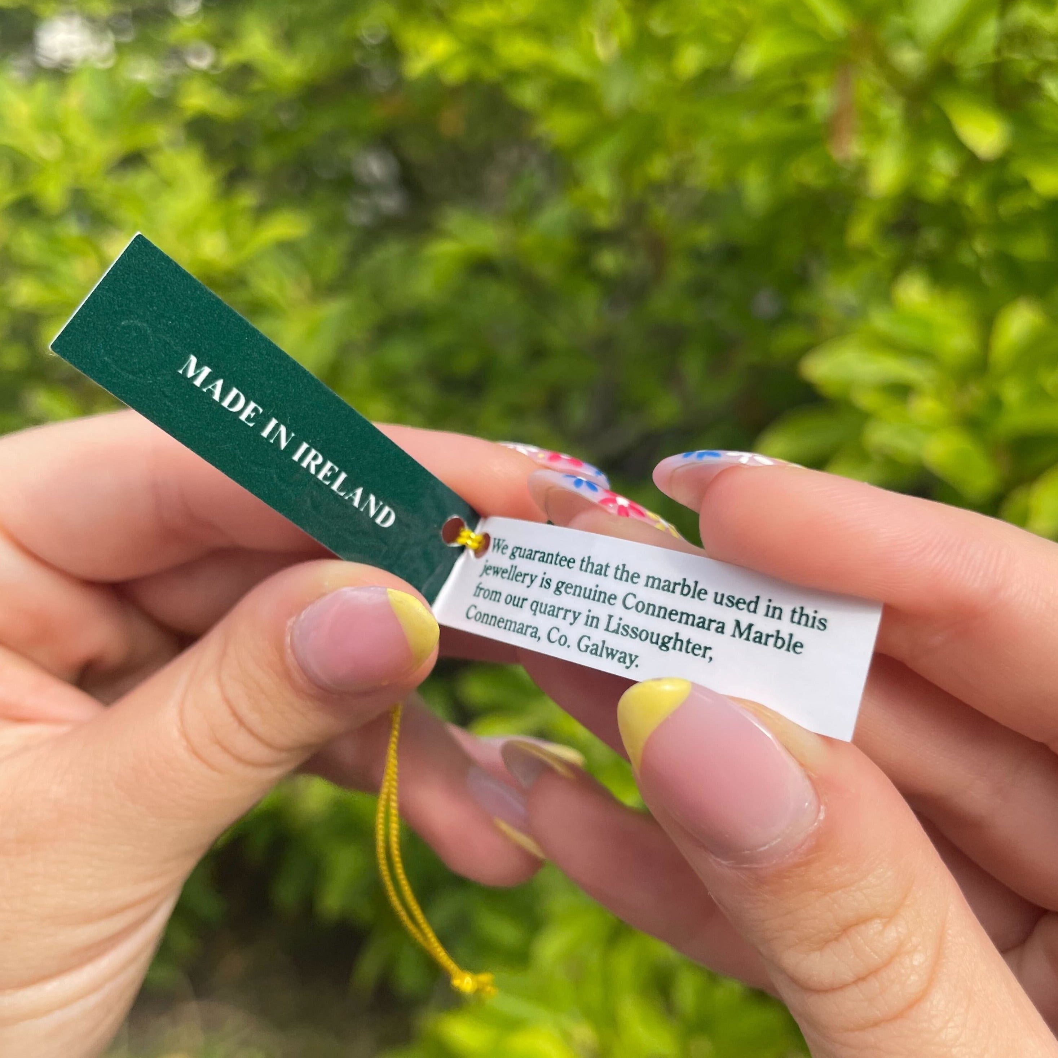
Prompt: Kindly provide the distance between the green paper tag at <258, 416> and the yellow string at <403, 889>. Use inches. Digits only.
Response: 1.8

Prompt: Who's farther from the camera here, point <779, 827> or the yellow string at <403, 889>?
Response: yellow string at <403, 889>

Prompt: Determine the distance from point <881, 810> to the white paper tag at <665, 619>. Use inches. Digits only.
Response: 0.7

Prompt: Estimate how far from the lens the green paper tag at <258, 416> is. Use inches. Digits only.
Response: 2.7

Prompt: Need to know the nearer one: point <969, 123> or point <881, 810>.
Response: point <881, 810>

